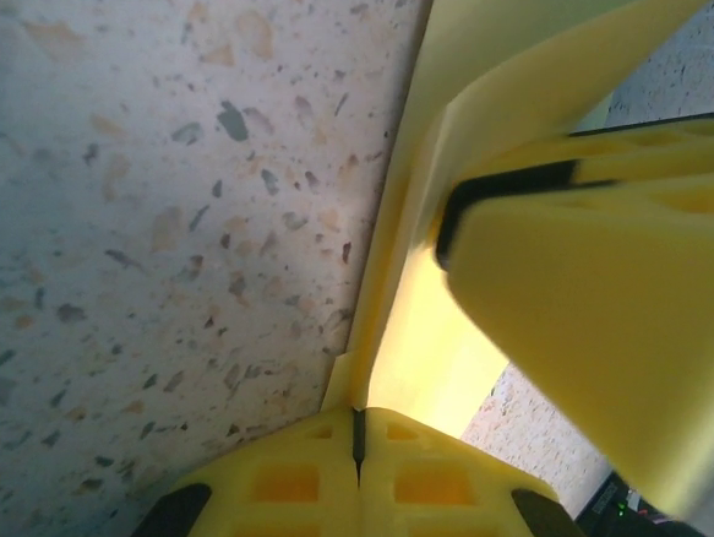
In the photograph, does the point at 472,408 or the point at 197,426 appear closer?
the point at 197,426

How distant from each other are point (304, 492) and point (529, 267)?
1.76 inches

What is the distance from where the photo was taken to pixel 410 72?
75 mm

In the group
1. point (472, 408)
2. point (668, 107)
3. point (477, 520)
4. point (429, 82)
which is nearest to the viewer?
point (477, 520)

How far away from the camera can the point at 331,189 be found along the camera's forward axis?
0.071 m

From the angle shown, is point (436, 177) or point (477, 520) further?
point (436, 177)

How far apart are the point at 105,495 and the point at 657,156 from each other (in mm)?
96

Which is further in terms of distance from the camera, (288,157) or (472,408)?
(472,408)

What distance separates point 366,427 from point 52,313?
0.166ft

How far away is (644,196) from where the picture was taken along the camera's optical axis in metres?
0.059

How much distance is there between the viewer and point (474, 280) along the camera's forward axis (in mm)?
68

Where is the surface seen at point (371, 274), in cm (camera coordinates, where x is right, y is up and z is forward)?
(0.3, -0.1, 8.4)

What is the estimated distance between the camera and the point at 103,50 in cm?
4.5

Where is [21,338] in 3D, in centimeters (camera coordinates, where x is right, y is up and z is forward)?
(-3.4, -0.7, 4.8)

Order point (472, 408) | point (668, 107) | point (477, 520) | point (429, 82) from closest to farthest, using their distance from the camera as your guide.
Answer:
point (477, 520)
point (429, 82)
point (472, 408)
point (668, 107)

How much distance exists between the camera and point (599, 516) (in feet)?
1.245

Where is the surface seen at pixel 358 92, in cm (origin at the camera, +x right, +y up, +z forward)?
(0.0, 2.6, 6.9)

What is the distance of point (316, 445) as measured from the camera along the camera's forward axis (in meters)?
0.074

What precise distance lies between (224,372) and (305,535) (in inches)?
0.98

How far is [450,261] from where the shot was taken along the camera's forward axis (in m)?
0.072

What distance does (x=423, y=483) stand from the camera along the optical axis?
0.229ft

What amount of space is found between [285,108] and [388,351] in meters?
0.051

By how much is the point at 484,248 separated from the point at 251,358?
3.8cm
